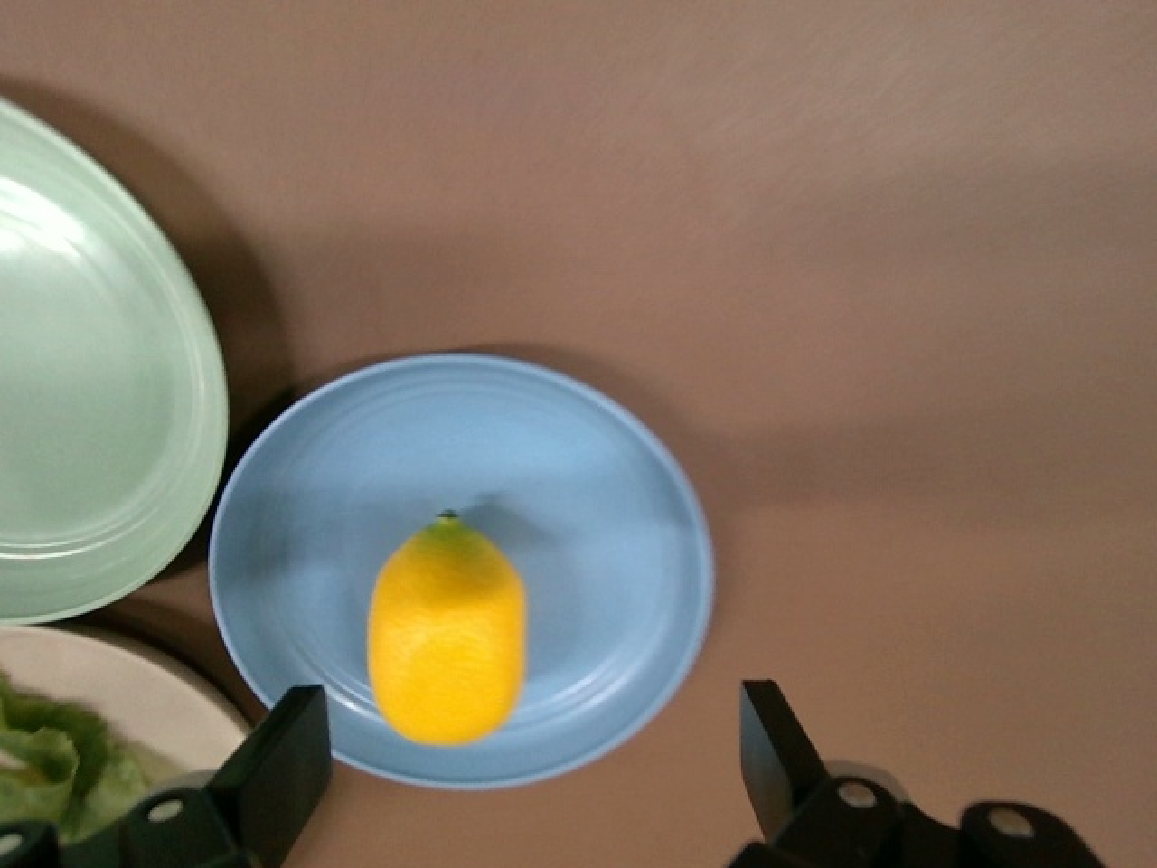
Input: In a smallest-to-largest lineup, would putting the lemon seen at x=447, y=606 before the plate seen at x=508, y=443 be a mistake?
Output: no
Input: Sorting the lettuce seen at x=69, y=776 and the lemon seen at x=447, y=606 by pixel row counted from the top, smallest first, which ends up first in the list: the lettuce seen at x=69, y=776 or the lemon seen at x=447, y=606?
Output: the lemon
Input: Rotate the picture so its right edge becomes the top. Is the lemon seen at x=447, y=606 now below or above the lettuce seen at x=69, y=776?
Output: above
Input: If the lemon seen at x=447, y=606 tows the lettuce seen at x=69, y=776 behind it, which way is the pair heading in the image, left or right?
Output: right
